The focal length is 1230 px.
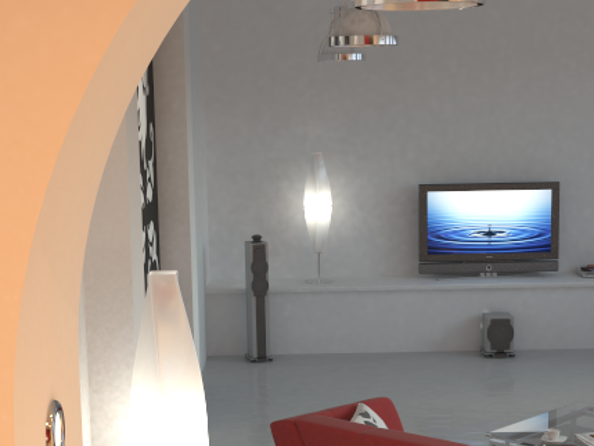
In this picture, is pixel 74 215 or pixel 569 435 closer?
pixel 74 215

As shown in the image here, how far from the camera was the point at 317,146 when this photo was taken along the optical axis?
39.7 feet

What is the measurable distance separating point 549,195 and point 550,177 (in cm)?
30

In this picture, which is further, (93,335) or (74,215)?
(93,335)

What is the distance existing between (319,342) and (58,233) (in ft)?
32.7

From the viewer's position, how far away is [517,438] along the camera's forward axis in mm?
7673

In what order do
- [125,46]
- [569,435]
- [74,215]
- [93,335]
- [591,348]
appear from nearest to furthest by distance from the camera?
[125,46]
[74,215]
[93,335]
[569,435]
[591,348]

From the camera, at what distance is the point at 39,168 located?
161cm

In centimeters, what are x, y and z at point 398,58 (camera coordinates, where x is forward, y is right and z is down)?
(1201, 98, -159)

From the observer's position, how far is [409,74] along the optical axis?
12029mm

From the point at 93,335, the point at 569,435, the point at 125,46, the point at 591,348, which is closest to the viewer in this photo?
the point at 125,46

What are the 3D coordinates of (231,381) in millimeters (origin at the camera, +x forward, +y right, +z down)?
(10623, -566, 1380)

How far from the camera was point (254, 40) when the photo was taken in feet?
39.3

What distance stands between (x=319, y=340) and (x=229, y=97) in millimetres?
2518

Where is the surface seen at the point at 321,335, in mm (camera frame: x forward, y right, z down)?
(11690, 238, 1080)

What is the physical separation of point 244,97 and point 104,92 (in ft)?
33.9

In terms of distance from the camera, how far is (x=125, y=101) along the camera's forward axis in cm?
204

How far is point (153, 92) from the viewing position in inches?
304

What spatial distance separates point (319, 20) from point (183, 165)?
4550mm

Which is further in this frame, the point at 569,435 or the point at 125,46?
the point at 569,435

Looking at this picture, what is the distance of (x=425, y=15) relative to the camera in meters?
12.0

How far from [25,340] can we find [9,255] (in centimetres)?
14

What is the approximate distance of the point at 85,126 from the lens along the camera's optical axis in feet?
5.70
